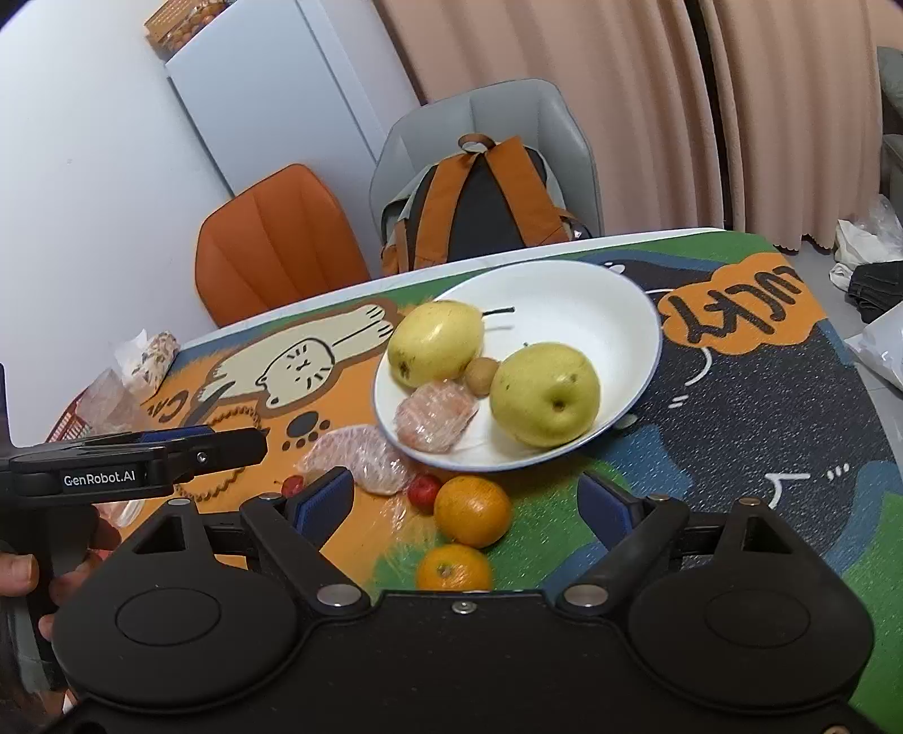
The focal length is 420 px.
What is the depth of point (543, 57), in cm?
107.3
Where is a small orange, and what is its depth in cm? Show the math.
Position in the image: (472, 511)
Edge pixels: (436, 497), (510, 524)
Apparent size = √((510 − 436)² + (524 − 497)²) = 79 px
Actual size ≈ 4.2 cm
Depth = focal length × actual size / apparent size = 420 × 4.2 / 79 = 22.3 cm
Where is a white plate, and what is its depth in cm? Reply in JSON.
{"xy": [584, 306], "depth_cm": 32.1}
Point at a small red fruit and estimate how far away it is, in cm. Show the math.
Position in the image: (424, 488)
Edge pixels: (417, 508), (429, 473)
Apparent size = √((429 − 417)² + (508 − 473)²) = 37 px
Actual size ≈ 2.3 cm
Depth = focal length × actual size / apparent size = 420 × 2.3 / 37 = 26.1 cm
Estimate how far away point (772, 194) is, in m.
1.163
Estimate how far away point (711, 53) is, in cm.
89.1
